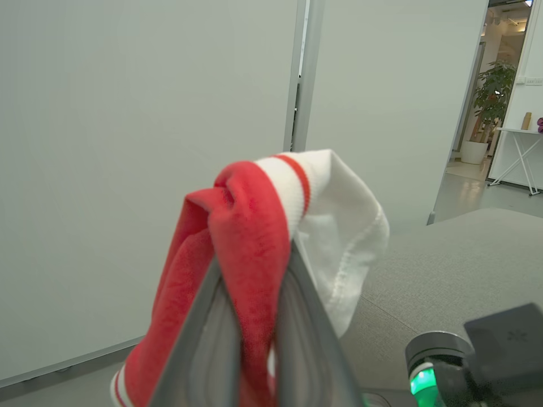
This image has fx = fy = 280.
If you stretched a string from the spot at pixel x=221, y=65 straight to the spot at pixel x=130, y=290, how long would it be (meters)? Approximately 0.563 meters.
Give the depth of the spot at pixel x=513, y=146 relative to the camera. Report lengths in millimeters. It's about 3483 millimeters away.
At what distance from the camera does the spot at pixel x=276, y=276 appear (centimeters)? I'd estimate 7.5 centimeters.
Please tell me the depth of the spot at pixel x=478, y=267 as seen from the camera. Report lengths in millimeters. It's roughly 633 millimeters from the lens.
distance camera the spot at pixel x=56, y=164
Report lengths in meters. I'd estimate 0.468 meters.
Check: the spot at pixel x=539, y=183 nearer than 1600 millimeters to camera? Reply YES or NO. NO
